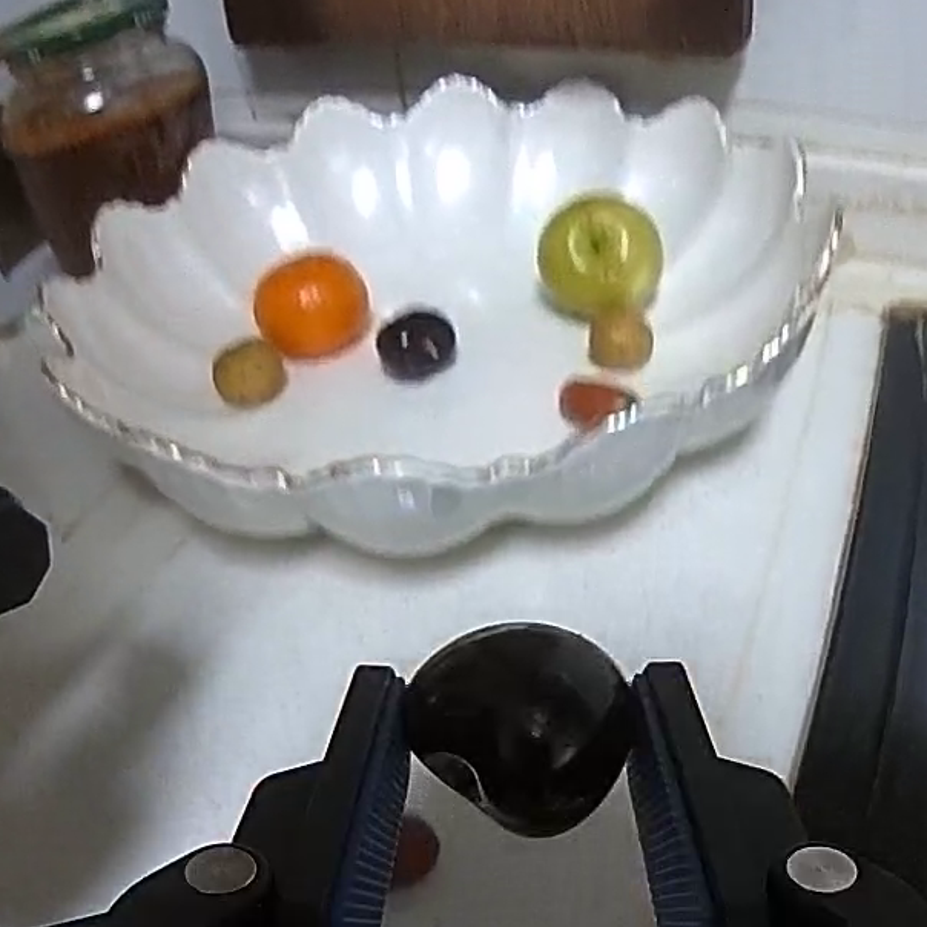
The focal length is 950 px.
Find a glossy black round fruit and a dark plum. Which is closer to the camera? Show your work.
Glossy black round fruit: pixel (521, 732), depth ≈ 10.7 cm
Dark plum: pixel (416, 344), depth ≈ 33.8 cm
Depths: 10.7 < 33.8
Answer: glossy black round fruit
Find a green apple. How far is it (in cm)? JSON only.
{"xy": [600, 257], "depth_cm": 34.3}
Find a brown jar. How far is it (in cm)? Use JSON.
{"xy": [106, 134], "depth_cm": 36.5}
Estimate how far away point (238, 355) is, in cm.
33.7
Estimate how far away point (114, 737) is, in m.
0.24
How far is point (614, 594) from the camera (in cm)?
27.0
